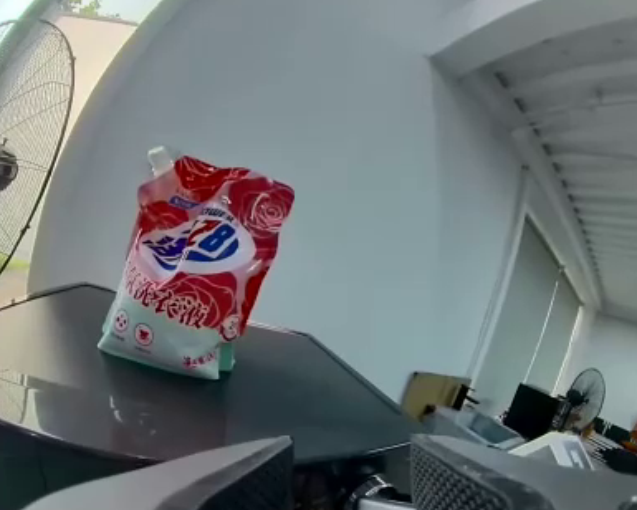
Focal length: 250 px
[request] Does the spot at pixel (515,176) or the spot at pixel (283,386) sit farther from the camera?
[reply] The spot at pixel (515,176) is further.
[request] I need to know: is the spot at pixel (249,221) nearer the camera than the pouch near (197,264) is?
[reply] nope
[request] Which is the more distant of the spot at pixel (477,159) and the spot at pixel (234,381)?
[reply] The spot at pixel (477,159) lies farther out.
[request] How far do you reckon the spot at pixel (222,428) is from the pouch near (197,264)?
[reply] About 16.9 cm, straight-line.
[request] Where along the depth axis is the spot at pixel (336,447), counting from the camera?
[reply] Looks like 18.3 cm.
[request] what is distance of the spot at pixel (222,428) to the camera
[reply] Its depth is about 17.8 cm.
